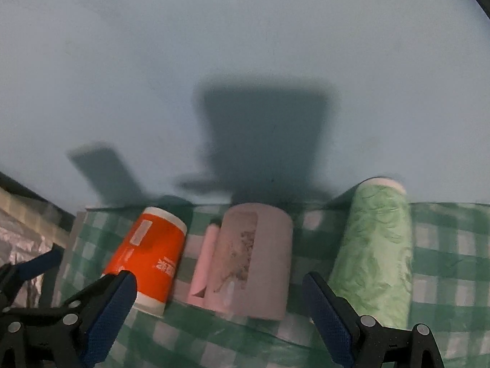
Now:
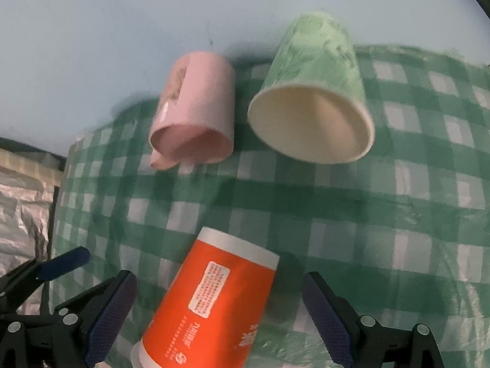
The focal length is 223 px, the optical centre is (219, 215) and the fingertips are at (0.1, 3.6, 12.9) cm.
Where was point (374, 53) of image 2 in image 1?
[418, 212]
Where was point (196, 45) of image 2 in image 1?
[255, 177]
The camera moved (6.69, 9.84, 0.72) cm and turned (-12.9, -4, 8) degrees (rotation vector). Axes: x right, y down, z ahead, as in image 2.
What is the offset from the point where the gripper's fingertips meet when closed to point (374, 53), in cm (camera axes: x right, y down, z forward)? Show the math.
Match in image 1: (418, 212)
Lens distortion: too large to triangulate
Depth by eye ≈ 14.5 cm
Right of the camera ≈ 16.4 cm
Down from the camera ≈ -17.1 cm
From the fingertips = (right, down, depth) − fingertips = (16.4, -17.1, 14.5) − (0.1, 3.6, 12.9) = (16.3, -20.7, 1.6) cm
Between the fingers? no
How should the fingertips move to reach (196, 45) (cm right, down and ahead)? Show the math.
Match in image 1: (255, 177)
Lens distortion: too large to triangulate
Depth by eye ≈ 19.3 cm
Right of the camera ≈ -2.5 cm
Down from the camera ≈ -18.7 cm
From the fingertips = (right, down, depth) − fingertips = (-2.5, -18.7, 19.3) − (0.1, 3.6, 12.9) = (-2.6, -22.3, 6.4) cm
Between the fingers? no
